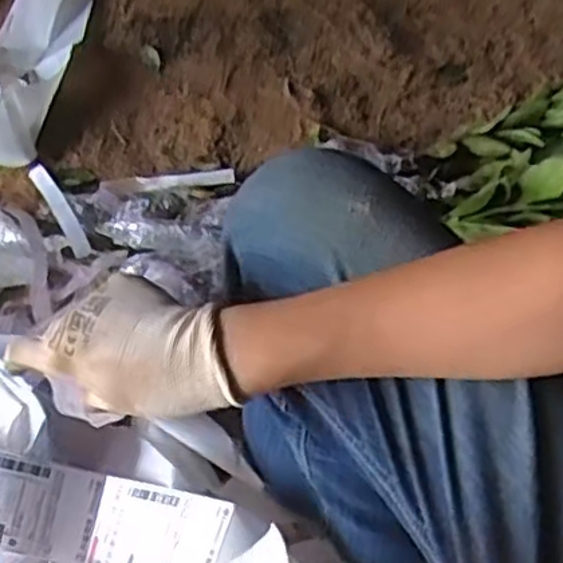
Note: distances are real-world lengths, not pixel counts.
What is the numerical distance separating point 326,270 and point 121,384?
0.138m

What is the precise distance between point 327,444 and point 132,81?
2.141 feet

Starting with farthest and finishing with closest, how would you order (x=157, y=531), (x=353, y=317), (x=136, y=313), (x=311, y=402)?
(x=157, y=531) → (x=311, y=402) → (x=136, y=313) → (x=353, y=317)

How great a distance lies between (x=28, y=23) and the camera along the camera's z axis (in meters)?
1.078

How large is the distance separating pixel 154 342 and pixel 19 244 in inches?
20.56

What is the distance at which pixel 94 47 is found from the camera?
106.5 centimetres

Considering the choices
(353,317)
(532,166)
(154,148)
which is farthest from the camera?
(154,148)

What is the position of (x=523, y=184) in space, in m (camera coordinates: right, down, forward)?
(0.259, -0.104, 0.913)

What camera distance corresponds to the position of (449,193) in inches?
36.80

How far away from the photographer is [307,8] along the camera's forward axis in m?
1.115

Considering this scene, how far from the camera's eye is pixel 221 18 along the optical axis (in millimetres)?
1094

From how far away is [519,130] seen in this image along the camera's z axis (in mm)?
972

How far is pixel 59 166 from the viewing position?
0.986 m

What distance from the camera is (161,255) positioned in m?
0.894

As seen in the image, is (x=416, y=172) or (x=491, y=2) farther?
(x=491, y=2)

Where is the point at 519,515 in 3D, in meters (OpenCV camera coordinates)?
(0.137, 0.135, 0.478)

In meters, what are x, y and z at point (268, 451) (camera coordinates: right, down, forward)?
(-0.011, 0.142, 0.685)

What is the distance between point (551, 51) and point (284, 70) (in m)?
0.331

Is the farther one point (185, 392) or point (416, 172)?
point (416, 172)

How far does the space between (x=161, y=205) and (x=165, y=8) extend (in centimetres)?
31.8

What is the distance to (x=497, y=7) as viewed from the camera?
108.5 cm

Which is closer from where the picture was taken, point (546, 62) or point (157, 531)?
point (157, 531)

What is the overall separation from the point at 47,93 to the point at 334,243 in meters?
0.638
